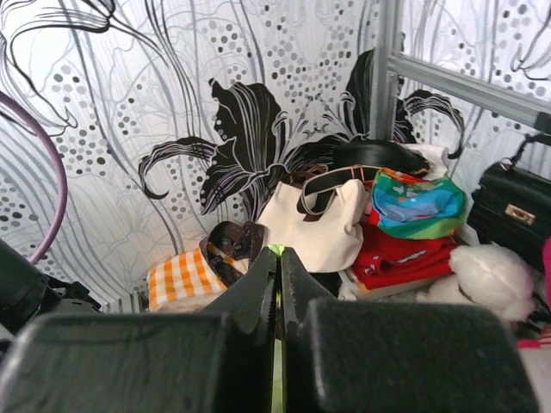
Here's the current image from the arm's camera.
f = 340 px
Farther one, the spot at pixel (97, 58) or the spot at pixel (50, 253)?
the spot at pixel (50, 253)
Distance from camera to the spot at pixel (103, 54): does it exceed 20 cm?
yep
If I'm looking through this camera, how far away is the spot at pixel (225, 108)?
~71.2 cm
